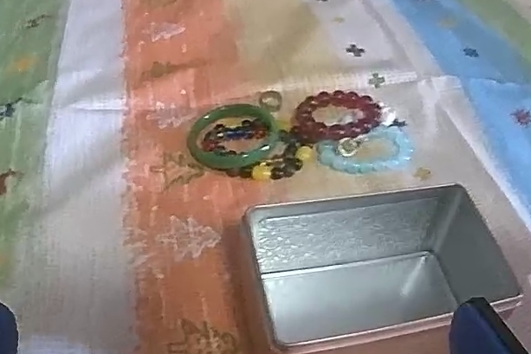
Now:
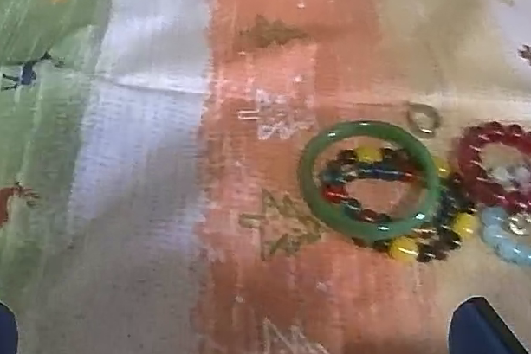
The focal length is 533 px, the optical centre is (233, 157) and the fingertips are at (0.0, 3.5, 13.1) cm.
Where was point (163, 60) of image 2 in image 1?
[94, 93]
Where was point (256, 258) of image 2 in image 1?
[163, 187]
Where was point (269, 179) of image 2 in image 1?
[167, 147]
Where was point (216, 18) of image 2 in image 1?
[127, 66]
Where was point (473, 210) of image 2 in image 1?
[310, 144]
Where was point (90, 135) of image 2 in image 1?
[52, 138]
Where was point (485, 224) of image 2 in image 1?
[320, 151]
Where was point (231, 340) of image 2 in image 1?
[150, 228]
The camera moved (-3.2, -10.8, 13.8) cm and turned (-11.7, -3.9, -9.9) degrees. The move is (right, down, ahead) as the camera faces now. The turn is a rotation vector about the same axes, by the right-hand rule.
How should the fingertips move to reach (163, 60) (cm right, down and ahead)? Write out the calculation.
In image 1: (94, 93)
Lens distortion: small
Without the rotation = (94, 93) rotated by (11.7, 3.9, 9.9) degrees = (149, -41)
Shift in y = -41 - 60 = -101 px
Pixels from centre = -41 - 157 = -198 px
Depth = (focal length * move down - pixels from centre * move ahead) / shift = (533 * (-10.8) - (-198) * 13.8) / (-101) = (-5756.4 - (-2732.4)) / (-101) = -3024 / (-101) = 29.9 cm
Right of the camera ~ -4.0 cm
Down from the camera ~ -5.6 cm
Offset = (right, down, depth) - fingertips = (-4.0, -5.6, 29.9) - (0.0, 3.5, 13.1) = (-4.0, -9.1, 16.8) cm
Between the fingers? no
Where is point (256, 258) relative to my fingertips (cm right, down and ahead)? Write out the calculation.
In image 1: (163, 187)
Lens distortion: small
Without the rotation = (163, 187) rotated by (11.7, 3.9, 9.9) degrees = (204, 69)
Shift in y = 69 - 258 = -189 px
Pixels from centre = 69 - 157 = -88 px
Depth = (focal length * move down - pixels from centre * move ahead) / shift = (533 * (-10.8) - (-88) * 13.8) / (-189) = (-5756.4 - (-1214.4)) / (-189) = -4542 / (-189) = 24.0 cm
Right of the camera = (x - centre x) * depth / focal length = (256 - 233) * 24.0 / 533 = 1.0 cm
Down from the camera = (y - centre y) * depth / focal length = (258 - 157) * 24.0 / 533 = 4.5 cm
Offset = (right, down, depth) - fingertips = (1.0, 4.5, 24.0) - (0.0, 3.5, 13.1) = (1.0, 1.0, 10.9) cm
Between the fingers? no
